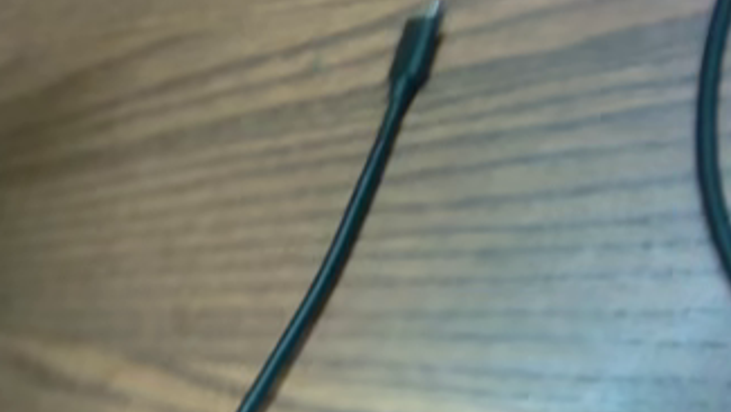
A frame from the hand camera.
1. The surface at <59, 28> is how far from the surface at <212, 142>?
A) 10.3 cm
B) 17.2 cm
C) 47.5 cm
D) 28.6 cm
A)
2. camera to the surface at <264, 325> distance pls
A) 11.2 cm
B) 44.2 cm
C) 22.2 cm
C)
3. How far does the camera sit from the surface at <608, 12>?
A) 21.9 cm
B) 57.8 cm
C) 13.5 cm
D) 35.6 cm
A)
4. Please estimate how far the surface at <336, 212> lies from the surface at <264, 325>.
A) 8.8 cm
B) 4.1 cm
B)
